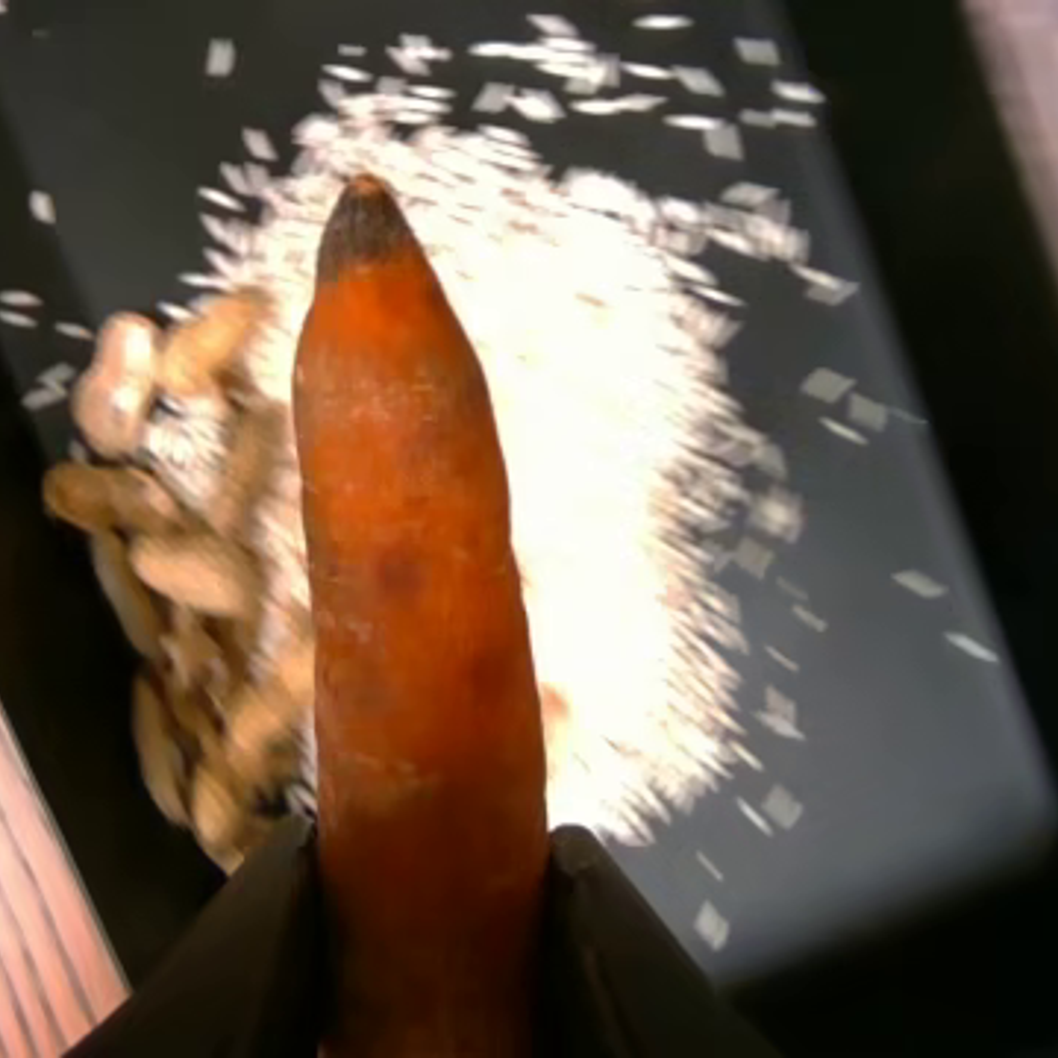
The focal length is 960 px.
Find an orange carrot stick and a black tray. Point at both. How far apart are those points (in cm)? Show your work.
Orange carrot stick: pixel (427, 715), depth ≈ 8.0 cm
Black tray: pixel (1009, 968), depth ≈ 18.1 cm
Gap in the image plane ≈ 13.0 cm
Depth gap = 18.1 - 8.0 = 10.1 cm
Total distance = √(gap in the image plane² + depth gap²) = √(13.0² + 10.1²) = 16.5 cm
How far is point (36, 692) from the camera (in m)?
0.161
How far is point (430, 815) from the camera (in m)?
0.079
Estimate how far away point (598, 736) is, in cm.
19.4
